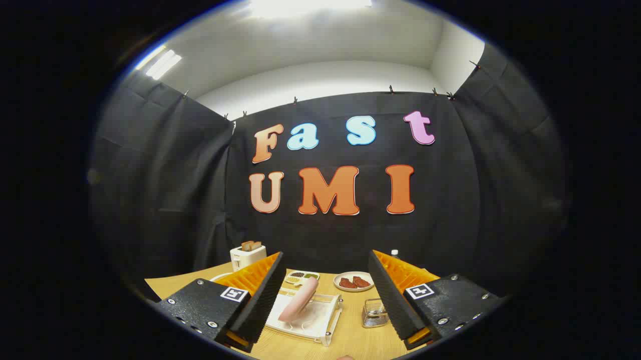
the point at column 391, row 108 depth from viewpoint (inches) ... 34
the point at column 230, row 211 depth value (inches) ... 41
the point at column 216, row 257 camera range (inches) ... 33
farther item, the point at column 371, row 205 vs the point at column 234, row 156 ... point at column 234, row 156
